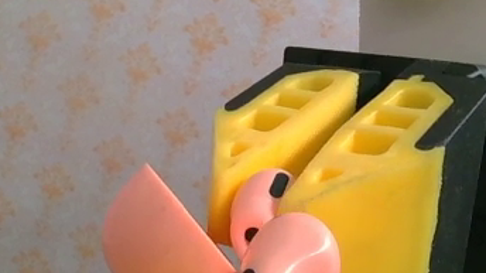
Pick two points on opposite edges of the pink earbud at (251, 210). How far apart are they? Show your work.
True size ~ 1.9 cm
Endpoints: (233, 248), (273, 168)
Apparent size = sqrt((273 - 233)**2 + (248 - 168)**2) = 89 px
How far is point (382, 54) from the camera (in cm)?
18.8
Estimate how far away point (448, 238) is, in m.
0.124
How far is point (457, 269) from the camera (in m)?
0.136
